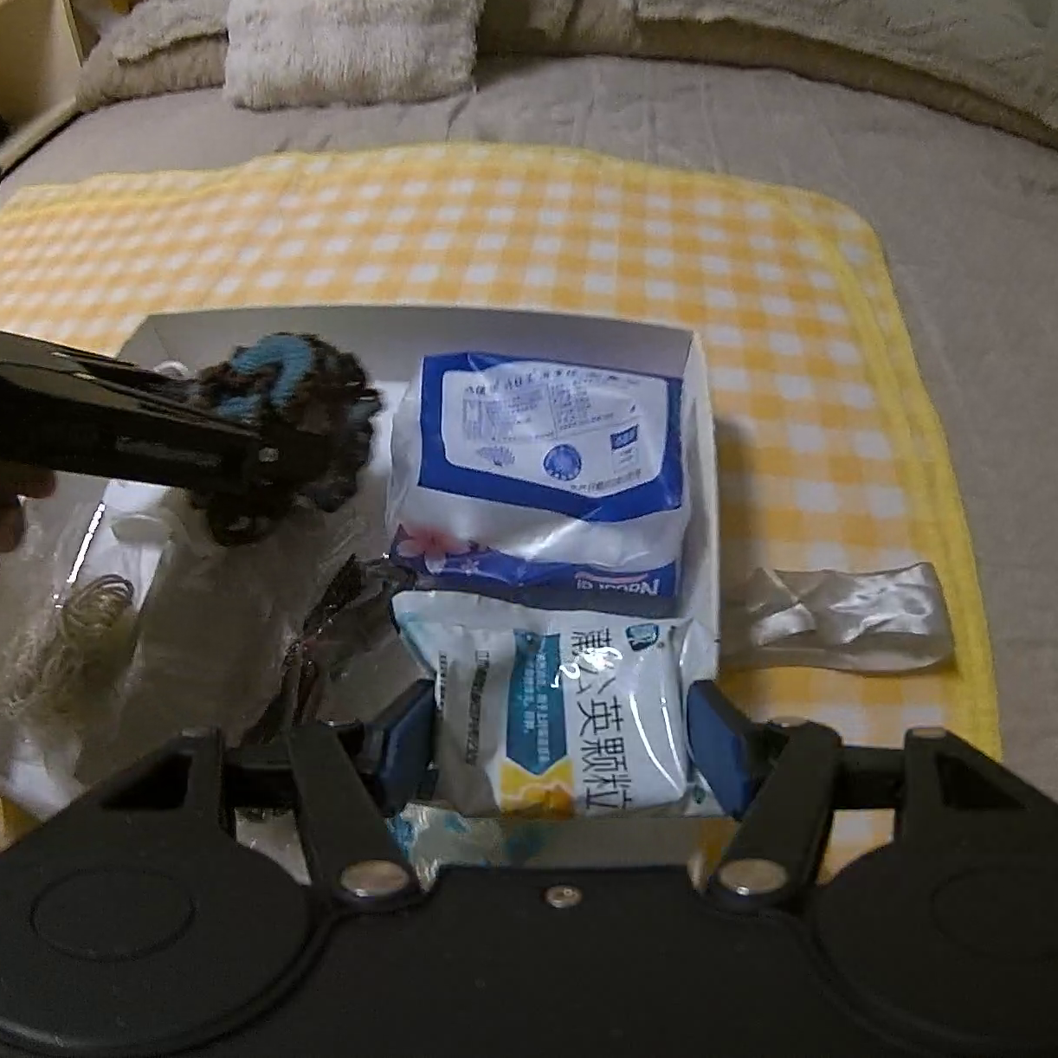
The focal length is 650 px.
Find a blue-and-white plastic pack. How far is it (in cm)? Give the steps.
Position in the image: (543, 474)
Edges: (392, 466), (688, 485)
Size in the image = √((688 - 392)² + (485 - 466)²) = 297 px
True size ≈ 11.8 cm
Depth = focal length · true size / size in the image = 650 · 11.8 / 297 = 25.8 cm
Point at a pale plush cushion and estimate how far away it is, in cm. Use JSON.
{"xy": [340, 16], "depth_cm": 50.6}
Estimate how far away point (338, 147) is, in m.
0.517
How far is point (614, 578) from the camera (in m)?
0.238
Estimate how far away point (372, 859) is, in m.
0.058
